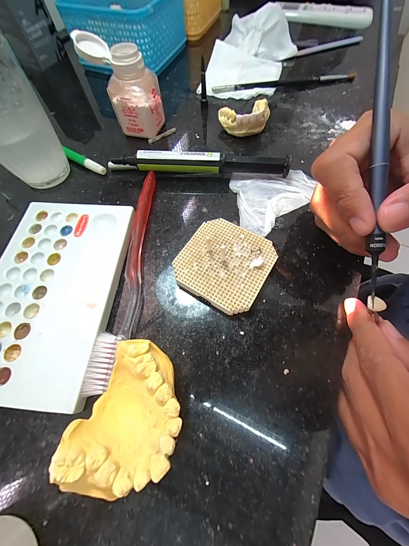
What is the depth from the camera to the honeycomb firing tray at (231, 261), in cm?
16.9
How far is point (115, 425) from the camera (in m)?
0.098
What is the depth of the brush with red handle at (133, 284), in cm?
17.0
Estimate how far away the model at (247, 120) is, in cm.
23.7
